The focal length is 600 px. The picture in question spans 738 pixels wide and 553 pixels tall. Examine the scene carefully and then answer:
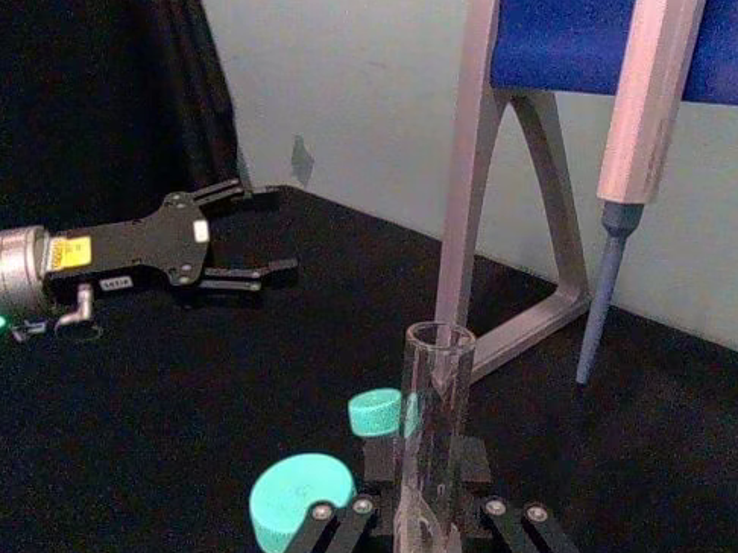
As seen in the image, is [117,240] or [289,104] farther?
[289,104]

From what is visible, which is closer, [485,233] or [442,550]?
[442,550]

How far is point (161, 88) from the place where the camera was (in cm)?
94.7

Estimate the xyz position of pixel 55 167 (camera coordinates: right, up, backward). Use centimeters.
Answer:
(-46.4, 16.2, -90.2)

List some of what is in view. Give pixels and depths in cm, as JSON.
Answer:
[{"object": "test tube", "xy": [432, 433], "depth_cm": 13.9}]

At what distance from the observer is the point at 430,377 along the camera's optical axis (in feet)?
0.451

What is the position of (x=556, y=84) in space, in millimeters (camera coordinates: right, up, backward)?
(101, 104, -316)

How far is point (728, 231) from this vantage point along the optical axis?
394 millimetres

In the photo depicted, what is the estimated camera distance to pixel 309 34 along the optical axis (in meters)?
0.723

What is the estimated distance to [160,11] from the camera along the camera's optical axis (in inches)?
35.08

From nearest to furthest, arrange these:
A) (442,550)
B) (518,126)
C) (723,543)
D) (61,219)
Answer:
(442,550) → (723,543) → (518,126) → (61,219)

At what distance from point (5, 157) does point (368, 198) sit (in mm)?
526

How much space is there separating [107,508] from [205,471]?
0.060 metres

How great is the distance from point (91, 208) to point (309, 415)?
26.91 inches

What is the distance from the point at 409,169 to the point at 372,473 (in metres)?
0.557

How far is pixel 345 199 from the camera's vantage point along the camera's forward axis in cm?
81.0

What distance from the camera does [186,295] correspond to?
370 millimetres

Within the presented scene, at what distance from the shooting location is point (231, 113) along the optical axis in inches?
38.69
